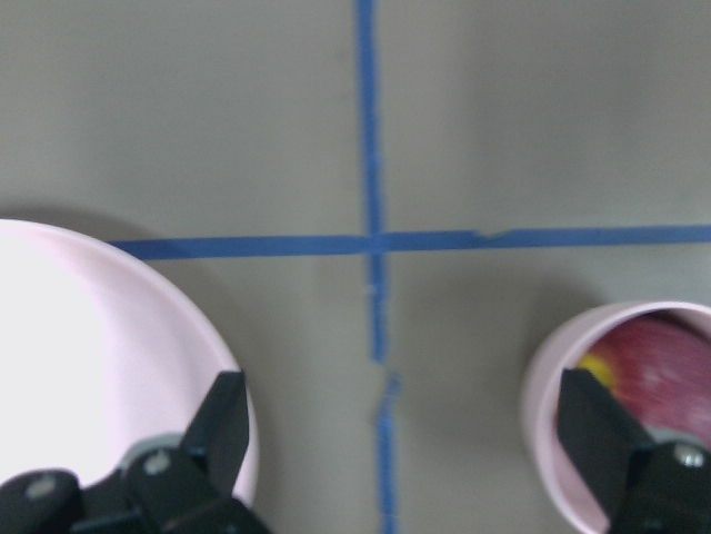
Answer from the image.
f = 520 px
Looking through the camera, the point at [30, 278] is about 25 centimetres away.
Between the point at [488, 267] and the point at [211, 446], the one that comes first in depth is the point at [211, 446].
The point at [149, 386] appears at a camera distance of 28 centimetres.
